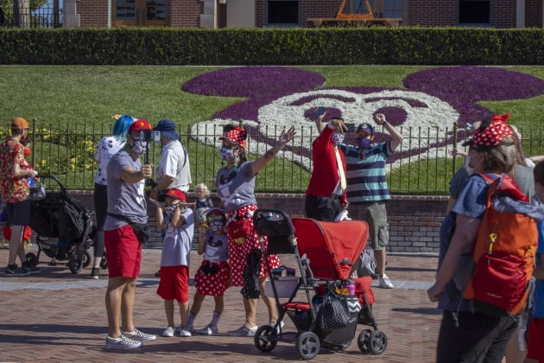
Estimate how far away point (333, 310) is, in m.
7.254
